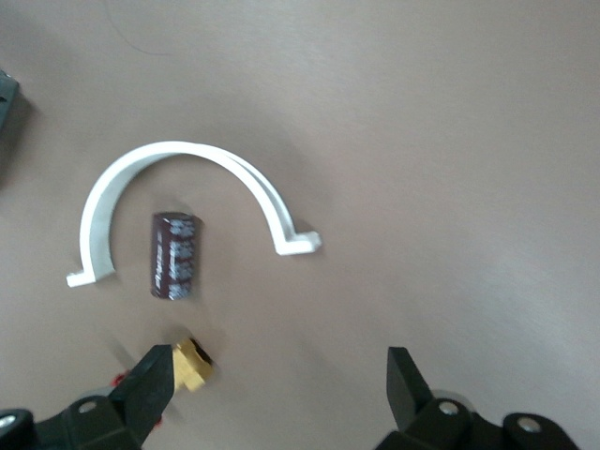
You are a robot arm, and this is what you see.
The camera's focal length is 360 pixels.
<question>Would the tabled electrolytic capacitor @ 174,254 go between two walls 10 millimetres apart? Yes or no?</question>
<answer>no</answer>
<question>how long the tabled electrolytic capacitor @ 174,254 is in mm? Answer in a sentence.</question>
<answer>At full length, the tabled electrolytic capacitor @ 174,254 measures close to 64 millimetres.</answer>
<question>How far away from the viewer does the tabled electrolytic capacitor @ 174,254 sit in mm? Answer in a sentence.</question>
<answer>The camera sees the tabled electrolytic capacitor @ 174,254 at a depth of 259 millimetres.</answer>
